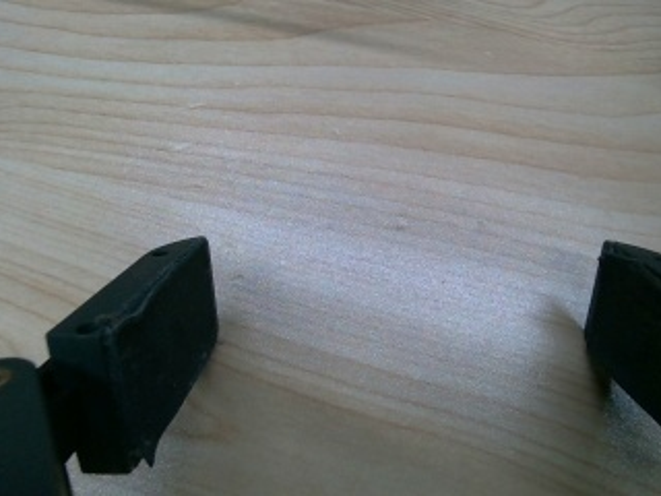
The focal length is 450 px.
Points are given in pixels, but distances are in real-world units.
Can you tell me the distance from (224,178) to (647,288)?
0.324 feet

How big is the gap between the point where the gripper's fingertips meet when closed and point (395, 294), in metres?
0.009

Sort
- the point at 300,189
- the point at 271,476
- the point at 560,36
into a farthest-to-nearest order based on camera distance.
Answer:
the point at 560,36
the point at 300,189
the point at 271,476

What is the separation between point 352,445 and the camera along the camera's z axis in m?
0.090

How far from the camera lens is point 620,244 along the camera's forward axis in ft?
0.265

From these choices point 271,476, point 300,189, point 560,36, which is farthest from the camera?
point 560,36

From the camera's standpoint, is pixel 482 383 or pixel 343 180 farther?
pixel 343 180

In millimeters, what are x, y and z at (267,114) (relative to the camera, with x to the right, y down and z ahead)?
(-18, -38, 131)

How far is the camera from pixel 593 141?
12.0cm

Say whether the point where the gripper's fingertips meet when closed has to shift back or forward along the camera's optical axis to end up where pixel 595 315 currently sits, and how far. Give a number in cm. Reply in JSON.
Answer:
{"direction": "back", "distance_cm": 2.6}

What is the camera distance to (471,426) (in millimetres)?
90

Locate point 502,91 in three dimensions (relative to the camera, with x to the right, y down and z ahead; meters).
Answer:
(0.051, -0.046, 0.130)

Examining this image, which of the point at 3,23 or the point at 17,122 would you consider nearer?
the point at 17,122

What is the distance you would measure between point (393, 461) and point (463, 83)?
0.105m

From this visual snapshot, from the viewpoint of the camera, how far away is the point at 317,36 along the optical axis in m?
0.145

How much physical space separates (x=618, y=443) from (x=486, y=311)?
0.037 m

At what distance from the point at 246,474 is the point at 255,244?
51mm

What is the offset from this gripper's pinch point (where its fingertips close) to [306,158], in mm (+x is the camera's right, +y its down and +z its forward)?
(-23, -31, 12)

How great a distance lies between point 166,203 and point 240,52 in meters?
0.057

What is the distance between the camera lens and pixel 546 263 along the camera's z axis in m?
0.105

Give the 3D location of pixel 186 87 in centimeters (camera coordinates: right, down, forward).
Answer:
(-4.3, -4.8, 13.8)

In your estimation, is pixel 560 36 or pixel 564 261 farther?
pixel 560 36

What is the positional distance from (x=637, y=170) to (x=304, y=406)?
0.105 m

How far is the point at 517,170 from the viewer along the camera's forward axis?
117 millimetres

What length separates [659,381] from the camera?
68mm

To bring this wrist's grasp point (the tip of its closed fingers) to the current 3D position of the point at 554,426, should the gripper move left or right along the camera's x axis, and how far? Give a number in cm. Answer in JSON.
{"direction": "right", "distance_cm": 2.9}

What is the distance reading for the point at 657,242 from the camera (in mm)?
105
